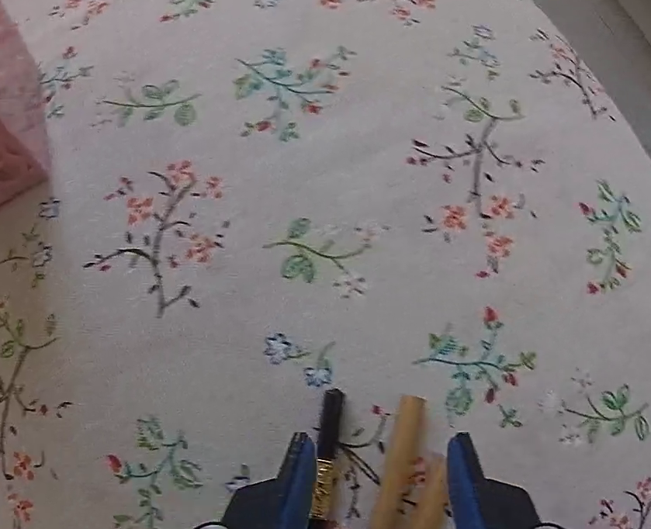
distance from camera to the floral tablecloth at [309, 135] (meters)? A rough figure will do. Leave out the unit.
0.18
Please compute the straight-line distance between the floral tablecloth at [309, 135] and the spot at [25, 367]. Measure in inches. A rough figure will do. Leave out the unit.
5
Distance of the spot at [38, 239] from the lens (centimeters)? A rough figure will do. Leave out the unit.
16
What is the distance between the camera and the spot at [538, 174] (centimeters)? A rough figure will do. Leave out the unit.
18
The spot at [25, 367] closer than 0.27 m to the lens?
Yes.
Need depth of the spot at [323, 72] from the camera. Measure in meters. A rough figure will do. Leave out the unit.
0.19
